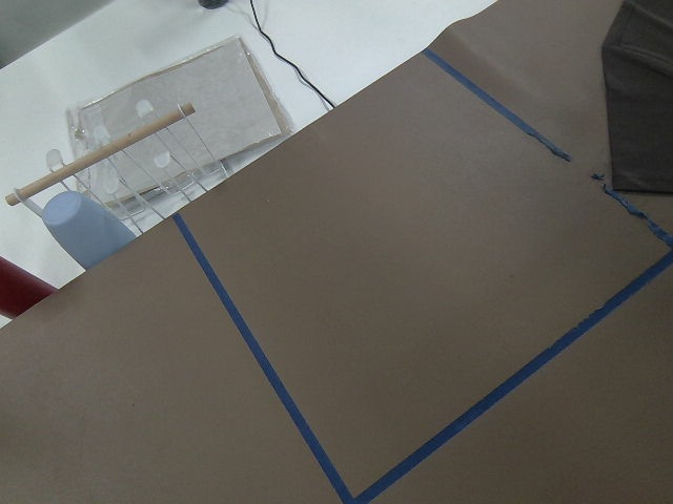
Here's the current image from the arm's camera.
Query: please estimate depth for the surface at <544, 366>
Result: It's about 45.9 cm away.
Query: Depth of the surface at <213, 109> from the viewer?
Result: 83.2 cm.
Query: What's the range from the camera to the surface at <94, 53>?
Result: About 98.5 cm.
